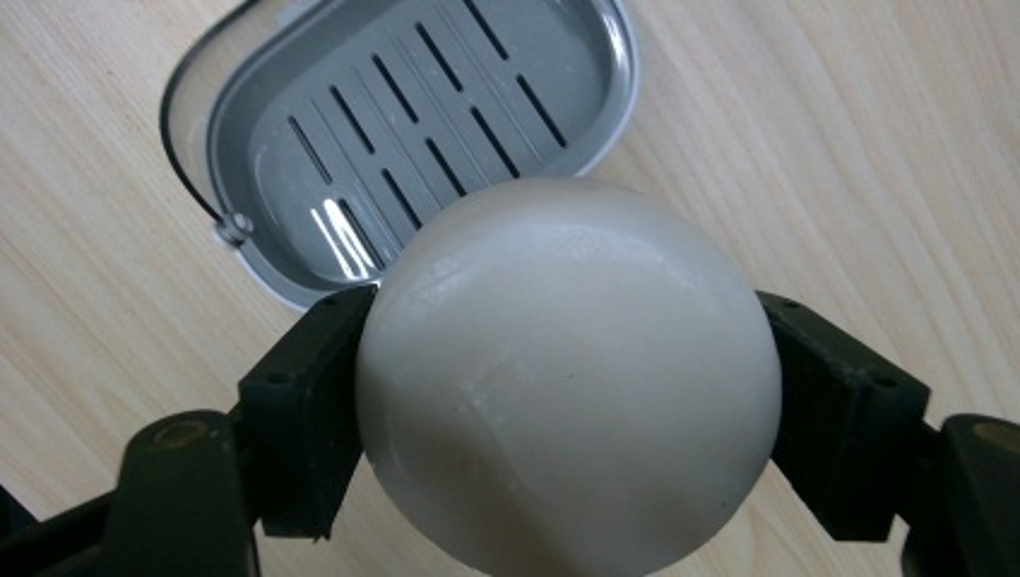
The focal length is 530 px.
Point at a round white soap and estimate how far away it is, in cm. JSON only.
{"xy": [568, 361], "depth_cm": 7.0}
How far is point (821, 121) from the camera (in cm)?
19.1
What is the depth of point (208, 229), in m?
0.20
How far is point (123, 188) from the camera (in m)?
0.19
